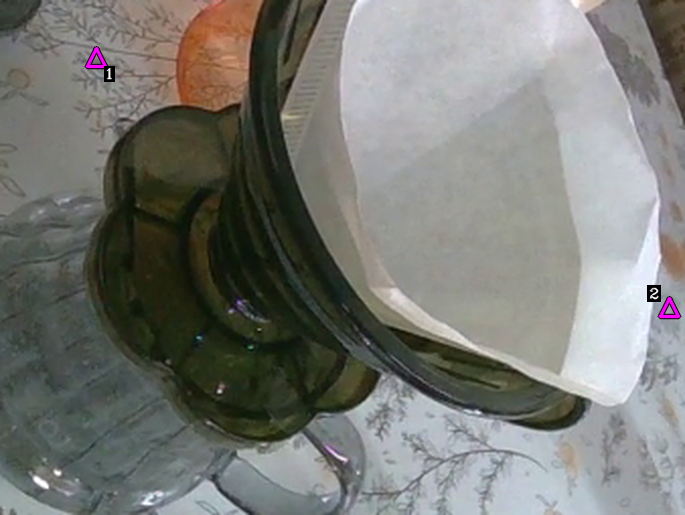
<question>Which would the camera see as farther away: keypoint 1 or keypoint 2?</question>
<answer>keypoint 2</answer>
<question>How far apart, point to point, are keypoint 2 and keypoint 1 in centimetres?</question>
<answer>47.0</answer>
